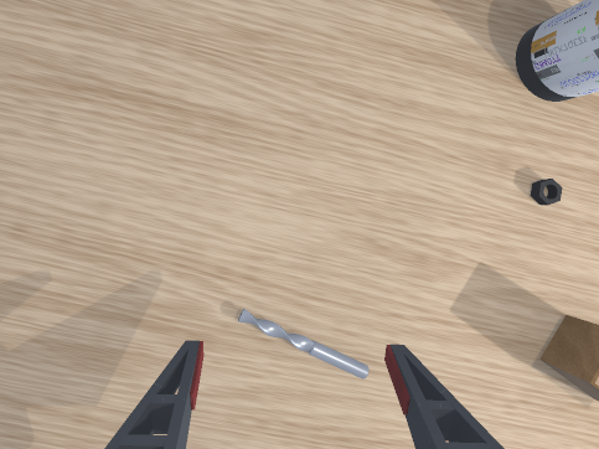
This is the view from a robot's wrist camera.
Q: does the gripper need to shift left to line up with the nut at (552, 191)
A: no
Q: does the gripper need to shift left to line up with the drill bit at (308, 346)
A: no
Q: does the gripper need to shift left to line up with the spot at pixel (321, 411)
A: no
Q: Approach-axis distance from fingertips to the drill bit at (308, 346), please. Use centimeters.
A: The drill bit at (308, 346) is 12.7 cm ahead.
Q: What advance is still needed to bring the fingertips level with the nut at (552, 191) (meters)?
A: Approximately 0.191 m.
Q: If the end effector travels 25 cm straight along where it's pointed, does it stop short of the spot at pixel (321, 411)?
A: no
